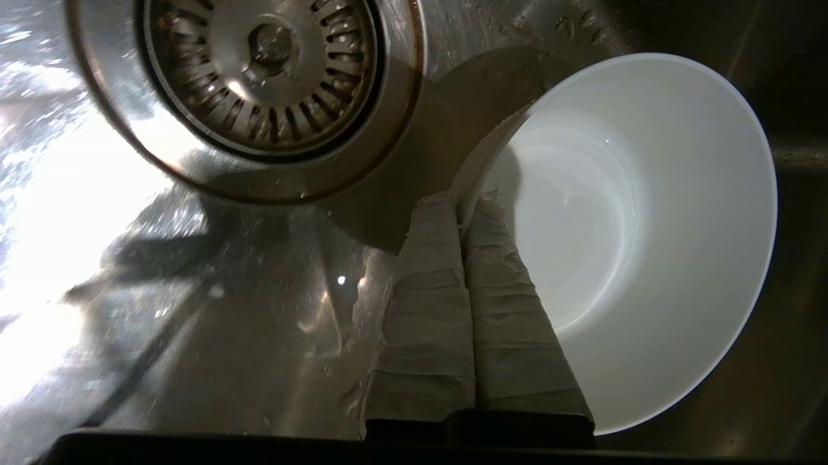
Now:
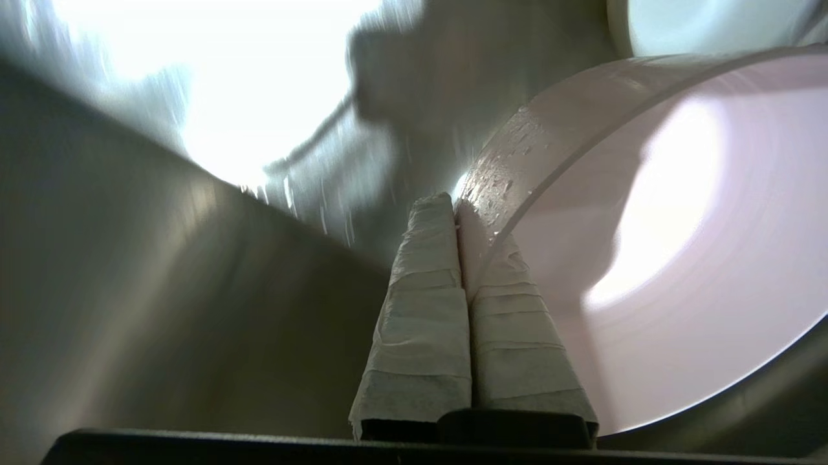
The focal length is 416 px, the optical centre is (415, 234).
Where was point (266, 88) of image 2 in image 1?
out of view
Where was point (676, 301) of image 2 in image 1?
out of view
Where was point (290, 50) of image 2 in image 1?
out of view
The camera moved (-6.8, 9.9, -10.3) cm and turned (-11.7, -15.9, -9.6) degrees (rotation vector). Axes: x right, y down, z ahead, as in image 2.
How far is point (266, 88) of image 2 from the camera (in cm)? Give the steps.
Same point in image 1: out of view, so can't triangulate
Depth by eye ≈ 25.7 cm
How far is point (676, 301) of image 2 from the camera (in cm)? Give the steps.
Same point in image 1: out of view, so can't triangulate
Depth by eye ≈ 18.1 cm
